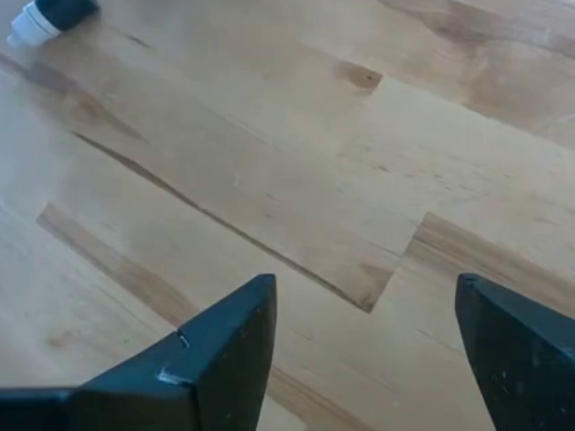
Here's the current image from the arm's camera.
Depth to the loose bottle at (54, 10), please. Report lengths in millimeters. 232mm
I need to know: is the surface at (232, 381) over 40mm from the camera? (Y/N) Y
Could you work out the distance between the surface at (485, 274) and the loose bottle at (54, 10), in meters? 0.237m
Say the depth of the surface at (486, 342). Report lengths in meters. 0.087m
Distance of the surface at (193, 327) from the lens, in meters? 0.077m
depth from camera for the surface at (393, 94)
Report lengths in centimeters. 17.8cm
